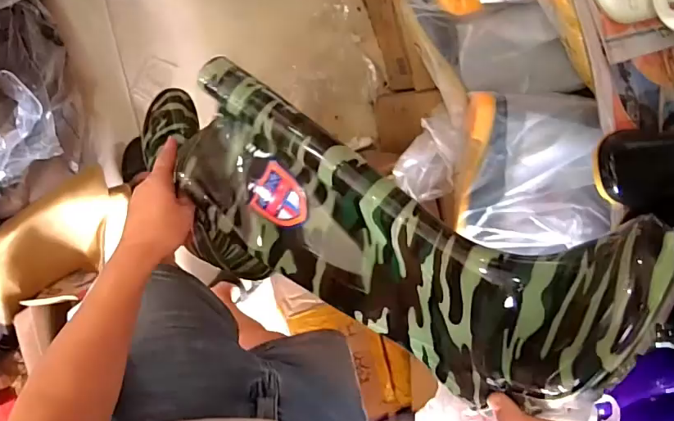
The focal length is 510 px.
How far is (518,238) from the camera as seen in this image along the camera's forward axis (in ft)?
2.549

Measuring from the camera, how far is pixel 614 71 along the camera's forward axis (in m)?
0.573

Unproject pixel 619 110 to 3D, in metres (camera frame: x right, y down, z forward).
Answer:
(0.388, -0.131, 0.589)

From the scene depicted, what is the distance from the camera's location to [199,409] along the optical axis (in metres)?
0.451

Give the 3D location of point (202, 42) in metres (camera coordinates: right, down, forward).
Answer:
(-0.318, -0.422, 1.176)

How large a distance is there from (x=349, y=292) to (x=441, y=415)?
0.164 meters

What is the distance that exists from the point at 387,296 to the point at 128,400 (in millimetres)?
278

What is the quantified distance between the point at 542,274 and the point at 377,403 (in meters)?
0.742

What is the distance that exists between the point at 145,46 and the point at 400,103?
2.067ft

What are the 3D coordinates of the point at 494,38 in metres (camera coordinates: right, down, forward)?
(0.272, -0.275, 0.769)

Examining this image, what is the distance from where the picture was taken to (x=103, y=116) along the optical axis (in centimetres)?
113.3

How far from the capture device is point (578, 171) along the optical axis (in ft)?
2.434

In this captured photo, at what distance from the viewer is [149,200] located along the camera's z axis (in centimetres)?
44.5

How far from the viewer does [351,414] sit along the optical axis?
0.592 metres

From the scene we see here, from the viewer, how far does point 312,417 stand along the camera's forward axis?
51.3 cm

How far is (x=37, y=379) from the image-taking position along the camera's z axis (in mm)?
314
